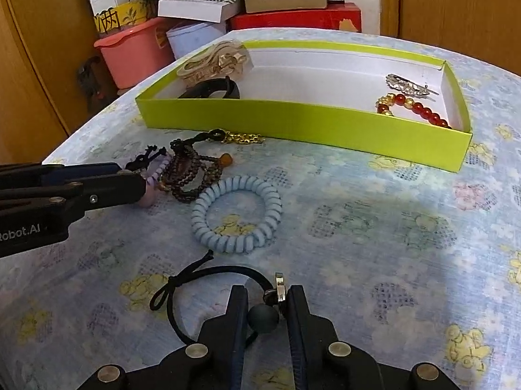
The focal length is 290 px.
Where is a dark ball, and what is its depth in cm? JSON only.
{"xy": [262, 317], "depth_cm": 11.6}
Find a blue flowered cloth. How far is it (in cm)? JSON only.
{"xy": [488, 272], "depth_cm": 11.7}
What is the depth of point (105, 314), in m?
0.134
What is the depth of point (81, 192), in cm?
12.4
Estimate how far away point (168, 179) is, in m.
0.188
